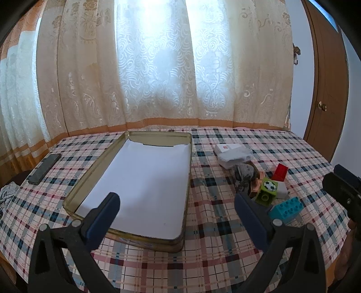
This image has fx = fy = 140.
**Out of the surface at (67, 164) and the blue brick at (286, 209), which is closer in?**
Closer: the blue brick at (286, 209)

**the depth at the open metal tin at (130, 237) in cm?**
About 13.8 cm from the camera.

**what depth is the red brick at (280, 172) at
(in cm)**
I'd say 26.2 cm.

